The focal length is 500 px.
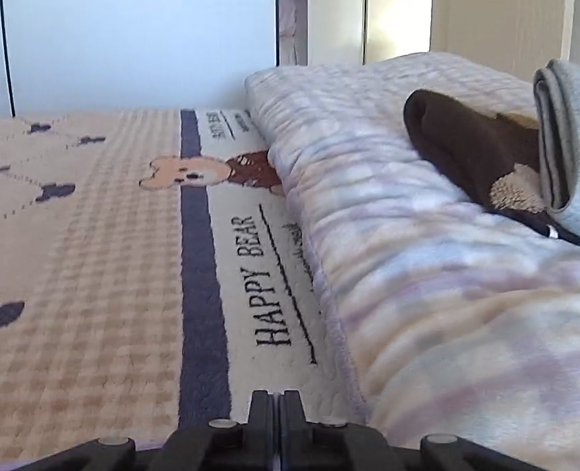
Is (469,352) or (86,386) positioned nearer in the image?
(469,352)

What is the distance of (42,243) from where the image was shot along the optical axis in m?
0.516

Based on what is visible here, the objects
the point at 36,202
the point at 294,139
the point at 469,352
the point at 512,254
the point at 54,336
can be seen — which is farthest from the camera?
the point at 36,202

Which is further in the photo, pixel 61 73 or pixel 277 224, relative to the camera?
pixel 61 73

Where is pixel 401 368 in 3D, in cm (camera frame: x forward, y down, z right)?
(20.7, 5.7, 4.8)

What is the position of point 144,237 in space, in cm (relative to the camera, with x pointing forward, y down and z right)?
(52.2, 0.1, -15.5)

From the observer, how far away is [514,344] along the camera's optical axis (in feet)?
0.614

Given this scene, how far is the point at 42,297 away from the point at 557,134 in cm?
47.5

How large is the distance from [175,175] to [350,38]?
2943 millimetres

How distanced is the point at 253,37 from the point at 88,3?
54.0 cm

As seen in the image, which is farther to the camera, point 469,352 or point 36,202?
point 36,202

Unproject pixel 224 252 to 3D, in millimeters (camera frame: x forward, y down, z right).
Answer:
(493, 16, -65)

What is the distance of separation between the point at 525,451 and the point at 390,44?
11.650 feet

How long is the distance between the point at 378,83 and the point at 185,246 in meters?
0.573

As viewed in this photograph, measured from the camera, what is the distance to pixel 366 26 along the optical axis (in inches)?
128.62

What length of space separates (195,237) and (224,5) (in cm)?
118.2

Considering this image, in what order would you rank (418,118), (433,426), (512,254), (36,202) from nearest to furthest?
(433,426)
(512,254)
(418,118)
(36,202)

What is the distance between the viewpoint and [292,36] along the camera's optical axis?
154.1 cm

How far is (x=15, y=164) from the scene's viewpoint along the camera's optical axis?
788mm

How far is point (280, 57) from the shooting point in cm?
157.2

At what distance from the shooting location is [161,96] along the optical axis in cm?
152.8

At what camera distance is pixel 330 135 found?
0.532 meters

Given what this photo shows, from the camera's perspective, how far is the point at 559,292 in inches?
9.41
